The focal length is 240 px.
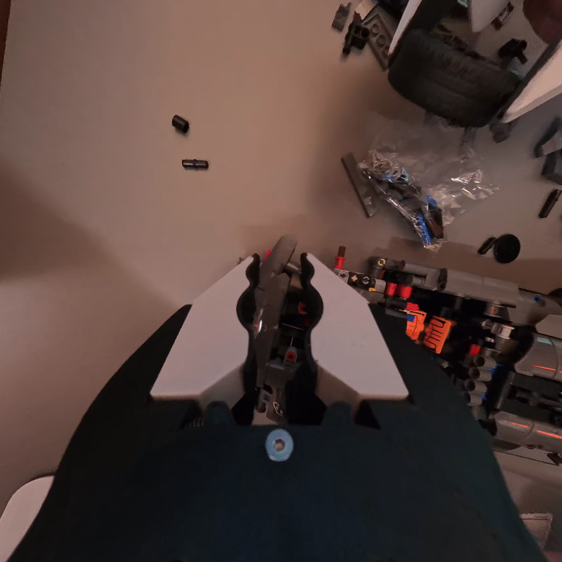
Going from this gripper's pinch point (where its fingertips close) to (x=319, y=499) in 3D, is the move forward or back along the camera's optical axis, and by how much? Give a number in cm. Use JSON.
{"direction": "back", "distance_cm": 11.0}

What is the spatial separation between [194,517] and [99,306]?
0.168 metres

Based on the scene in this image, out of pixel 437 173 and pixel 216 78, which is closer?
pixel 216 78

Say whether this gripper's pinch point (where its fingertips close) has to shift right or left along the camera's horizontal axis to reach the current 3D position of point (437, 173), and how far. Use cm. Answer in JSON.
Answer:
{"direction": "right", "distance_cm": 12.0}

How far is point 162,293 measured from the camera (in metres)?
0.169

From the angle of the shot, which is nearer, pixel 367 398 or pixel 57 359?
pixel 367 398

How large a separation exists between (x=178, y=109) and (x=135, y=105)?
0.088ft

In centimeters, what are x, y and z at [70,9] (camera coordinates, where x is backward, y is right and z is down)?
(-14.2, -12.6, -16.3)

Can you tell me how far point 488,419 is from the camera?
0.480ft

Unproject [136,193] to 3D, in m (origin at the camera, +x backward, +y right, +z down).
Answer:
(-0.159, -0.097, -0.059)

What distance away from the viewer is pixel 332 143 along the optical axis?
0.565 feet

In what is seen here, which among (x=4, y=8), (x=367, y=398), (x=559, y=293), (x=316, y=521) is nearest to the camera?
(x=316, y=521)

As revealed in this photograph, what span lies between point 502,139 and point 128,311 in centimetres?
31.1

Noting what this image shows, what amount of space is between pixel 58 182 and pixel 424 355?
0.221m

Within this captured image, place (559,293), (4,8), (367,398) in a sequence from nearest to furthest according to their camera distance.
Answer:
(367,398), (4,8), (559,293)

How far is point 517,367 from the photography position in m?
0.137

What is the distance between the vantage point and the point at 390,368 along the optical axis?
69 millimetres

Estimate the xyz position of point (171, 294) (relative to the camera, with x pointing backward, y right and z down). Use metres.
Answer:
(-0.170, -0.078, 0.010)

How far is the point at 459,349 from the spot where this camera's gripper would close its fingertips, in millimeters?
136

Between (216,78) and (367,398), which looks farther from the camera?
(216,78)

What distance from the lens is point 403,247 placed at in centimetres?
18.9

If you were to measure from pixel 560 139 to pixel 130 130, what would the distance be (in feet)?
1.049

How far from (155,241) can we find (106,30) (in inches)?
5.13

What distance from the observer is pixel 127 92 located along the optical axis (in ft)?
0.496

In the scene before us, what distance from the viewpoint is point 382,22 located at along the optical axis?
0.540 feet

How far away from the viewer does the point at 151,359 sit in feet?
0.235

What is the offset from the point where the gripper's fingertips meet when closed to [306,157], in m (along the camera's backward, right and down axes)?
(-0.019, 0.018, -0.074)
